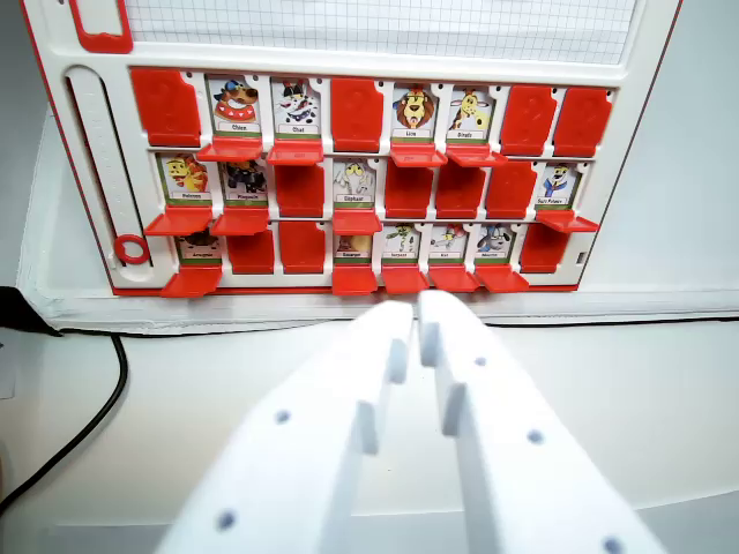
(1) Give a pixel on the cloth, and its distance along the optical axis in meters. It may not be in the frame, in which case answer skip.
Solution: skip
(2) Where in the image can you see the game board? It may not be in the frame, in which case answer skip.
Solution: 346,173
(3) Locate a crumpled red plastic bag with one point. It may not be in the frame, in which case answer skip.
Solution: skip
